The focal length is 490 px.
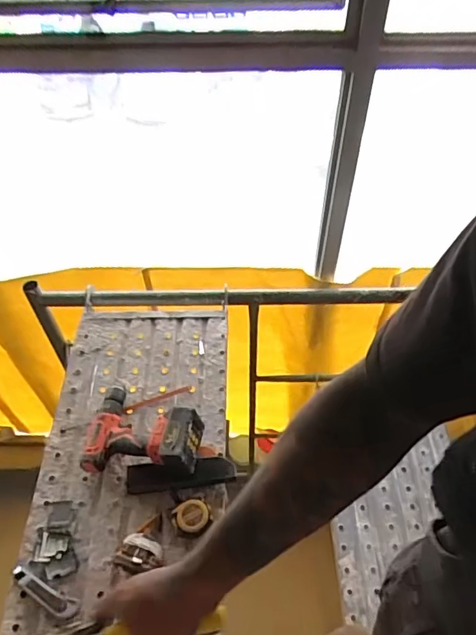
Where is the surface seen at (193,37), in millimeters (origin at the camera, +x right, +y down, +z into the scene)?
(-89, -564, 995)

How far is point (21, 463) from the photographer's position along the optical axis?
2597 mm

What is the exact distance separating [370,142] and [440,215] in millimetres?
421

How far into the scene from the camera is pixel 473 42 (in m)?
0.946

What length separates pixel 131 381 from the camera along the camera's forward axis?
1145 millimetres

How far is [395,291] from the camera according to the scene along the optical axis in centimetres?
130.0

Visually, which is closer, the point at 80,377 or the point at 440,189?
the point at 80,377

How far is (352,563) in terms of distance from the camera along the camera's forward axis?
127.4 cm

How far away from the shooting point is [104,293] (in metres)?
1.344

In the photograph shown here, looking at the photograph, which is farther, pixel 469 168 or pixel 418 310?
pixel 469 168

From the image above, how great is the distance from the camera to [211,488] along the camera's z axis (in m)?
0.964

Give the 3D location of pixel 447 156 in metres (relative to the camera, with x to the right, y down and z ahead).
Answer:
(0.580, -0.446, 1.372)

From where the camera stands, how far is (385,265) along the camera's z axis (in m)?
1.575

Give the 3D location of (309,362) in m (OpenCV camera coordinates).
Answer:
(0.277, 0.173, 1.907)

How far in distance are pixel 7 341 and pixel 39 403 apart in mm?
523

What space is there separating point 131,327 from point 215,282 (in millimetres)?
460

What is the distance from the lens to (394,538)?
1302mm

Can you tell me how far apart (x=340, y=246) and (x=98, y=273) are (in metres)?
0.794

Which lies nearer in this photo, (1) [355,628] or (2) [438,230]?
(1) [355,628]

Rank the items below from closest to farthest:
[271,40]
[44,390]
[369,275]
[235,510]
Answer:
[235,510] → [271,40] → [369,275] → [44,390]

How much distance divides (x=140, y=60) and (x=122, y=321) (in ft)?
1.977

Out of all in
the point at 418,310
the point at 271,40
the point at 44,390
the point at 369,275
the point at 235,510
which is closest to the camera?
the point at 418,310

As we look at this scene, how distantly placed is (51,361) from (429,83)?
1687 millimetres
